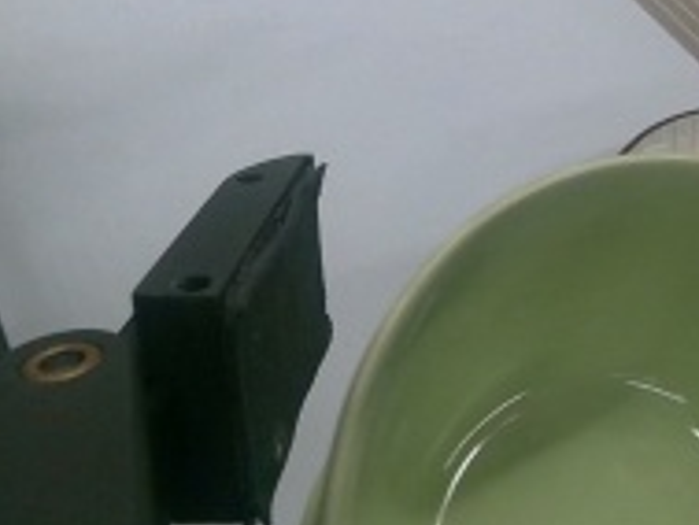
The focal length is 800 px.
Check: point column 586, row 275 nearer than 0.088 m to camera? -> no
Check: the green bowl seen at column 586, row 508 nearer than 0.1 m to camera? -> no
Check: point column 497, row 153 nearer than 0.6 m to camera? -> yes
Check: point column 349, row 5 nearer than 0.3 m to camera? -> no
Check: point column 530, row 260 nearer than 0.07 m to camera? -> no
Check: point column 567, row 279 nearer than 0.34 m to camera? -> yes
